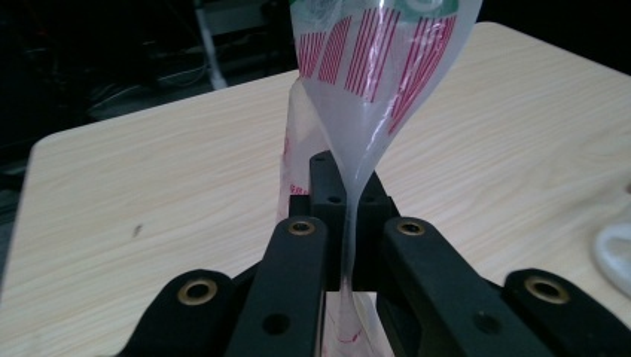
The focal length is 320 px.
**Question:** Let me know the depth of the pouch @ (372,82). A rough figure will do. Reply in plain English.
**Answer:** 9 centimetres.

**Question:** Is pixel (107,124) nearer than 20 centimetres to the camera or not? (Y/N)
**Answer:** N

**Question:** The pouch @ (372,82) from pixel (107,124), distance? A rough figure will do. Reply in plain English.
**Answer:** ~46 centimetres

**Question:** Guess how far pixel (107,208) is from the lens. A rough figure will do. Reply in plain English.
**Answer:** 33 centimetres or so.

**Question:** Does pixel (104,134) lie beyond 17 centimetres of the camera? (Y/N)
**Answer:** Y

**Question:** Checking: how far is pixel (30,124) from my camera right now? A rough figure will do. Reply in plain English.
**Answer:** It's 118 centimetres away.

